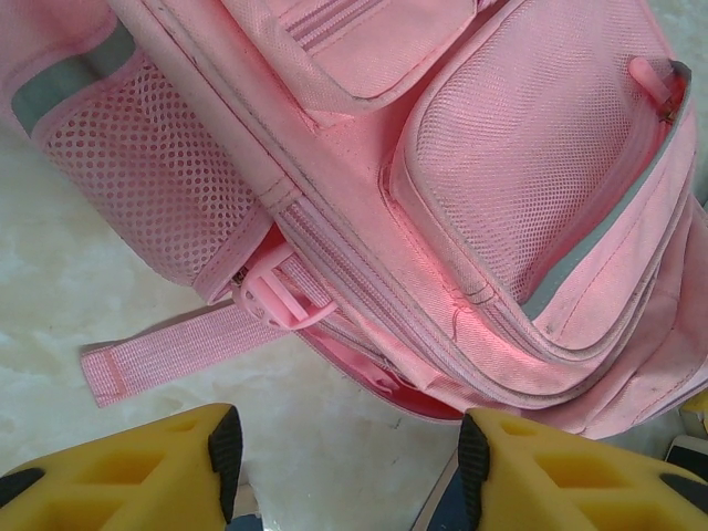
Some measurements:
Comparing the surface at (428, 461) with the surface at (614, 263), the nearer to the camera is the surface at (614, 263).
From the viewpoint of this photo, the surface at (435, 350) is 17 cm away.
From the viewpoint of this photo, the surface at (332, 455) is 24 cm away.
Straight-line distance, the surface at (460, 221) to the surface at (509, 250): 3 cm.
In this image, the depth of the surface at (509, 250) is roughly 18 cm.
